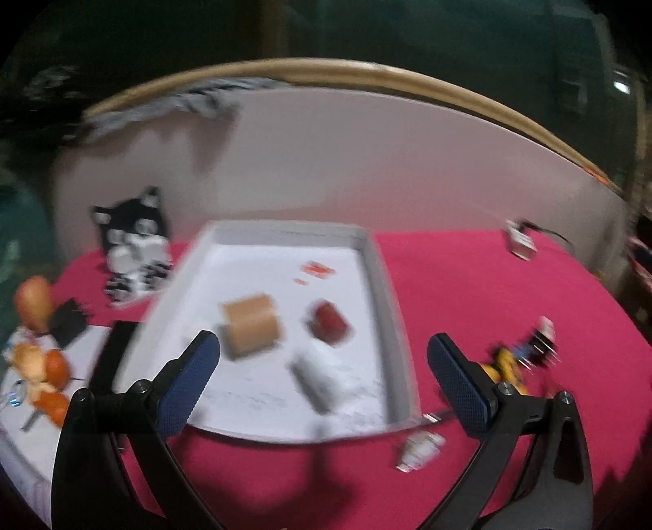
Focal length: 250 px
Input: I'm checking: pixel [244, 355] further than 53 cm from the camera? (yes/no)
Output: No.
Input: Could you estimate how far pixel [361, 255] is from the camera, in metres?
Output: Pixel [361, 255] sits about 0.388 m away.
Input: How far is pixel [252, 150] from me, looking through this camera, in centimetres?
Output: The depth is 33.6 cm.
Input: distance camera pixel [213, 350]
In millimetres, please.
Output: 100 mm or so.
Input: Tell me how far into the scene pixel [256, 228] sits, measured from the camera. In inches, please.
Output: Roughly 15.2 in from the viewpoint.
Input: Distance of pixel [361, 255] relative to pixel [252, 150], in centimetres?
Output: Best guess: 23.2 cm.
